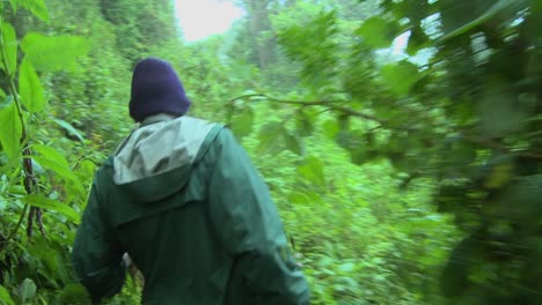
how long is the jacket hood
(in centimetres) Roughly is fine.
About 35 cm.
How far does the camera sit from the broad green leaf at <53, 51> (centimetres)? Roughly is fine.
I'd estimate 212 cm.
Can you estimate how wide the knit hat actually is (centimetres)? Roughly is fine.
roughly 21 cm
